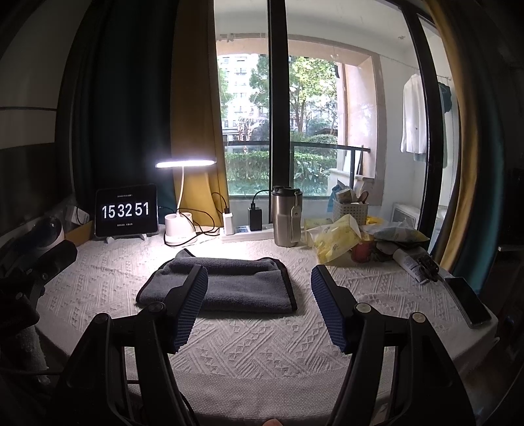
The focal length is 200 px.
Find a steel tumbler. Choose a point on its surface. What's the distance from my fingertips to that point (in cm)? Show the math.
Where the fingertips would meet: at (260, 270), depth ~ 12.9 cm
Steel tumbler: at (287, 216), depth ~ 54.4 cm
Forward = object depth - fingertip depth = 54.4 - 12.9 = 41.5 cm
Right of the fingertips ~ 7.5 cm
Down from the fingertips ~ -3.0 cm
Distance = sqrt(forward**2 + right**2 + down**2) = sqrt(41.5**2 + 7.5**2 + (-3.0)**2) = 42.3 cm
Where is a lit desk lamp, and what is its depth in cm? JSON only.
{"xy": [185, 164], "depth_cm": 47.4}
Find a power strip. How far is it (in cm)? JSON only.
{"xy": [246, 229], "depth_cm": 64.0}
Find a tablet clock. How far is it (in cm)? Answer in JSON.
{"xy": [126, 210], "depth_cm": 59.4}
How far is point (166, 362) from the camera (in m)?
0.05
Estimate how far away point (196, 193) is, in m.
0.63
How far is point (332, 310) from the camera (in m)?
0.08
